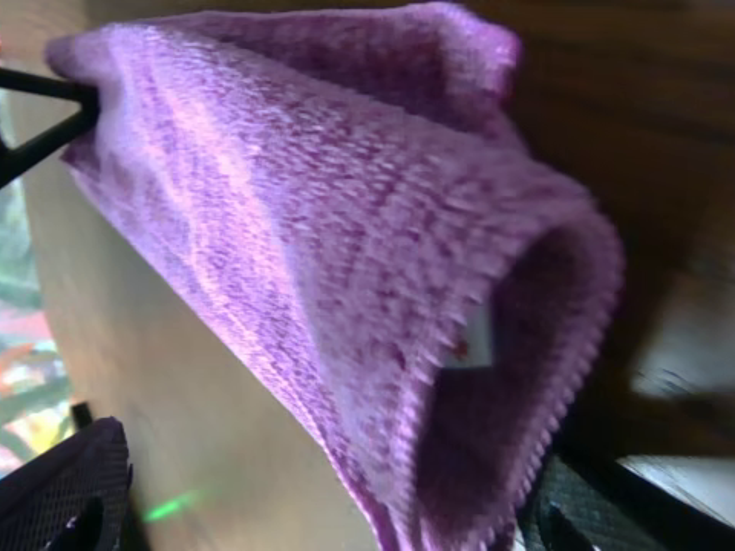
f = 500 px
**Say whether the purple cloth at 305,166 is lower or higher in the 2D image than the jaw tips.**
higher

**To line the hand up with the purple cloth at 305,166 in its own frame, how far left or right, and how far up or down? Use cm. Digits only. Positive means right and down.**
-0.1, -5.4

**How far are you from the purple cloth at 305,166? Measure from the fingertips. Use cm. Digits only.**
5.4

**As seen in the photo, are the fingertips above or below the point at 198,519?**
above

